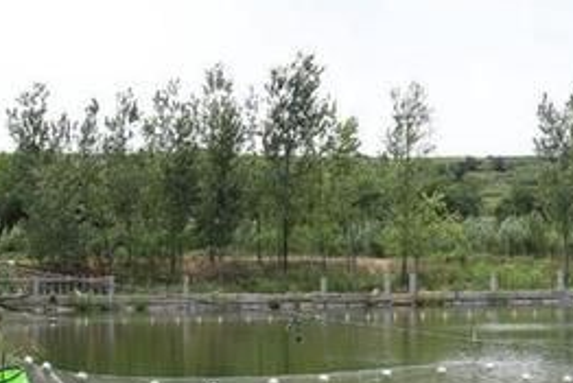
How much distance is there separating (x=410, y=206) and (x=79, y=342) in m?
24.2

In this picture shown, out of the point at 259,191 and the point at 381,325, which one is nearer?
the point at 381,325

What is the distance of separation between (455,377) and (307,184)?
105ft

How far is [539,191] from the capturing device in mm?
60144

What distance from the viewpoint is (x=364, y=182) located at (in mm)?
55860

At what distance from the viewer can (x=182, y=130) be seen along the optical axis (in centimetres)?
5539

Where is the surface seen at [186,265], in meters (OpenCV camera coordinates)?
(-4.00, 2.98, 57.59)

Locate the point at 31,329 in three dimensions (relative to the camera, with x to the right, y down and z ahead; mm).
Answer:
(-6788, 3658, 38385)

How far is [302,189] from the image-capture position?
5486cm

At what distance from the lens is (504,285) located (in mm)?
56442

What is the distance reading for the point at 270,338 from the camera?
3470cm

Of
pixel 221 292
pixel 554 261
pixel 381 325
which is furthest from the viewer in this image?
pixel 554 261

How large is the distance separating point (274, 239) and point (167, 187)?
640 cm

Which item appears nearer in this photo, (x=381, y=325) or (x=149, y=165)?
(x=381, y=325)

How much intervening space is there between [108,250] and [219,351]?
25671 mm

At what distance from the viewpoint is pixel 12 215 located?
6404 cm

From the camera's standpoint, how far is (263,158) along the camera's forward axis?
2187 inches

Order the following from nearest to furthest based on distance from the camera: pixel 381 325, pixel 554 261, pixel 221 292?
pixel 381 325, pixel 221 292, pixel 554 261

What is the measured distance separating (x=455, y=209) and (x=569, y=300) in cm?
2354

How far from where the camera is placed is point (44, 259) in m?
54.8

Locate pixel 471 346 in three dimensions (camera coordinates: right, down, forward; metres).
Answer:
(3.97, 3.33, 30.43)

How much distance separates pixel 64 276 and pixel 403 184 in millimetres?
13534
